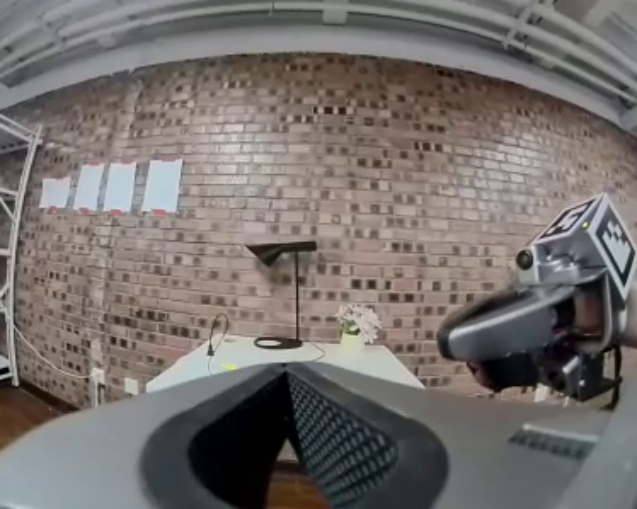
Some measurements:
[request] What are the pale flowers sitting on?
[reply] They are in a pot on the white table.
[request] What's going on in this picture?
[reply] A gripper is pointed toward a white table with a black lamp and some flowers against a brick wall, with another robotic gripper-like device off to the right.
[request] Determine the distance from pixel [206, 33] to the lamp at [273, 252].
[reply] Roughly 5 feet.
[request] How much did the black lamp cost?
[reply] The photo can't tell me what the lamp cost.
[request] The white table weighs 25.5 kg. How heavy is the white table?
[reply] The white table weighs 25.5 kg.
